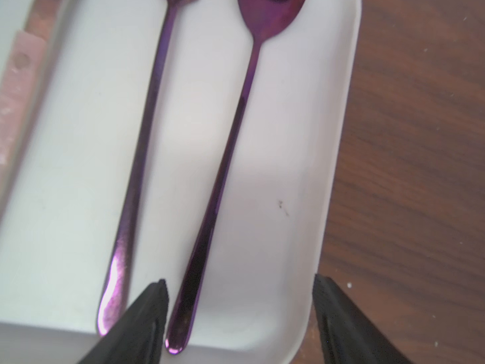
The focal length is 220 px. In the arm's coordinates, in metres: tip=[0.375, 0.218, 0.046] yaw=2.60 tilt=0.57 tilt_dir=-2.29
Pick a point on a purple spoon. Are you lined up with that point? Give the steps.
Purple spoon: pixel (229, 158)
Going straight down, the gripper lands at: (230, 275)
Offset right in the picture ≈ -0.002 m
Offset up in the picture ≈ 0.056 m
Picture right, in the arm's axes = (cos(yaw), sin(yaw)) = (cos(2.60), sin(2.60)) = (-0.857, 0.516)
Picture up, in the arm's axes = (-sin(yaw), cos(yaw)) = (-0.516, -0.857)
Move = offset right × picture right + offset up × picture up = -0.002 × (-0.857, 0.516) + 0.056 × (-0.516, -0.857) = (-0.027, -0.049) m
Target = tip + move = (0.375, 0.218) + (-0.027, -0.049) = (0.348, 0.169) m
Length of the move = √((-0.027)² + (-0.049)²) = 0.056 m
Lined up (within 0.02 m)? 0.056 ≥ 0.02, so no
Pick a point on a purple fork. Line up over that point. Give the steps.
Purple fork: pixel (145, 130)
Going straight down, the gripper lands at: (230, 275)
Offset right in the picture ≈ -0.044 m
Offset up in the picture ≈ 0.068 m
Picture right, in the arm's axes = (cos(yaw), sin(yaw)) = (cos(2.60), sin(2.60)) = (-0.857, 0.516)
Picture up, in the arm's axes = (-sin(yaw), cos(yaw)) = (-0.516, -0.857)
Move = offset right × picture right + offset up × picture up = -0.044 × (-0.857, 0.516) + 0.068 × (-0.516, -0.857) = (0.003, -0.081) m
Target = tip + move = (0.375, 0.218) + (0.003, -0.081) = (0.378, 0.137) m
Length of the move = √(0.003² + (-0.081)²) = 0.081 m
Lined up already (within 0.02 m)? 0.081 ≥ 0.02, so no
